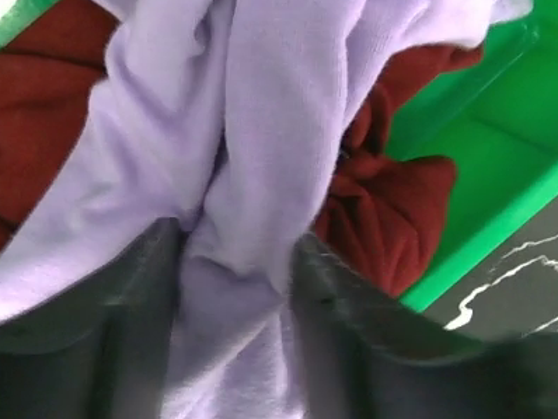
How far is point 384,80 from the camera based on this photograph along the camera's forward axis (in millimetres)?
175

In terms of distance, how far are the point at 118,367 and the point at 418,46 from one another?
0.13 meters

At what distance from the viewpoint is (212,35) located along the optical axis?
12.4cm

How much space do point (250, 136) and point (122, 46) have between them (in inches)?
1.54

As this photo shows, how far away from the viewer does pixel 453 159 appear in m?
0.23

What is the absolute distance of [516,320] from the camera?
0.31m

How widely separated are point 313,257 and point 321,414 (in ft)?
0.11

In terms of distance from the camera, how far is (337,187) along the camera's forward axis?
17.7 cm

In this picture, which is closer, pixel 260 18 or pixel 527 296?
pixel 260 18

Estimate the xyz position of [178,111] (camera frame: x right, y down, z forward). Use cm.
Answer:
(-2.4, -2.3, 12.8)

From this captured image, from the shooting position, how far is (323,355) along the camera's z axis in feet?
0.31

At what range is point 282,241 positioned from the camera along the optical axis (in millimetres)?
130

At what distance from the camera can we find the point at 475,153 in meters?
0.22

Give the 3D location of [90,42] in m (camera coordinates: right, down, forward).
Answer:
(-0.062, -0.055, 0.172)

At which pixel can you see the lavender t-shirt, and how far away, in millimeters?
(265, 9), 116 millimeters

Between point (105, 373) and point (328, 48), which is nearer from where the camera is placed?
point (105, 373)

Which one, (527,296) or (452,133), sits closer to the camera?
(452,133)

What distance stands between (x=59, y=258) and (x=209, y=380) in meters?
0.05
